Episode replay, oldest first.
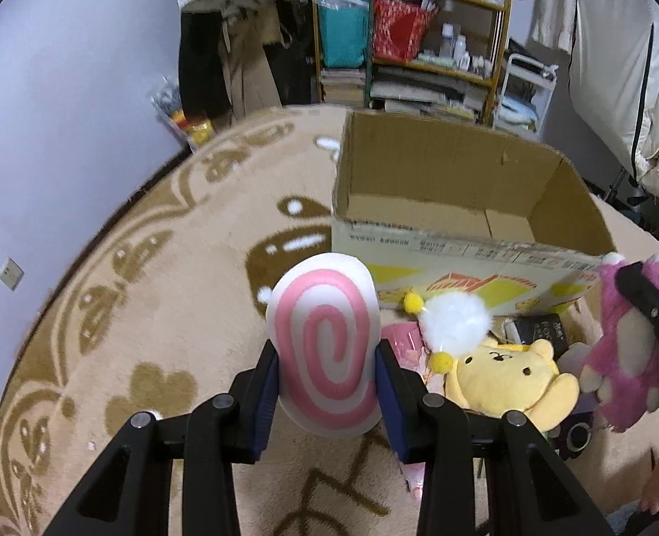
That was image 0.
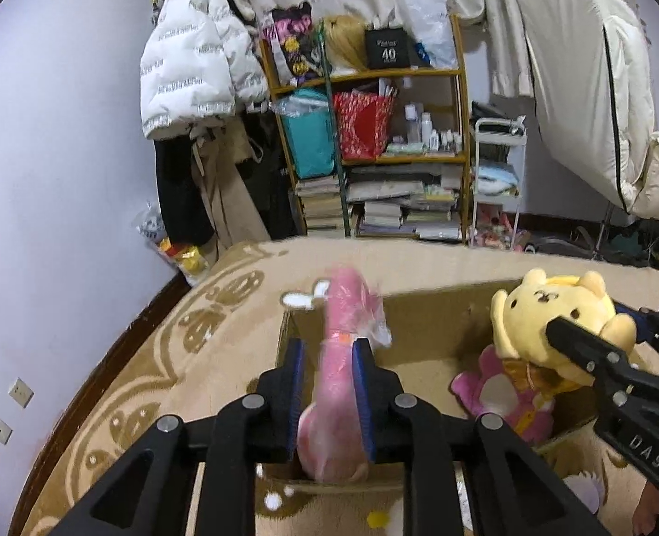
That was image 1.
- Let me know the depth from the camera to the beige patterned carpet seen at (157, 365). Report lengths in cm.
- 35.1 cm.
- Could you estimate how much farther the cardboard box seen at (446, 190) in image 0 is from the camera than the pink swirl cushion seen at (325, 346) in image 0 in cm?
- 18.1 cm.
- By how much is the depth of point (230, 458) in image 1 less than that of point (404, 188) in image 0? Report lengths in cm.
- 24.3 cm.
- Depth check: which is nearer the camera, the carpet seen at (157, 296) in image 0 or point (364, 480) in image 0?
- Point (364, 480) in image 0.
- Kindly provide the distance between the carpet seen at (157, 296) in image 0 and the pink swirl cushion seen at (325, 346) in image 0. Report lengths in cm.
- 22.1 cm.
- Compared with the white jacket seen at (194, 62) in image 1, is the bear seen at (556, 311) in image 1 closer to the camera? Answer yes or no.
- Yes.
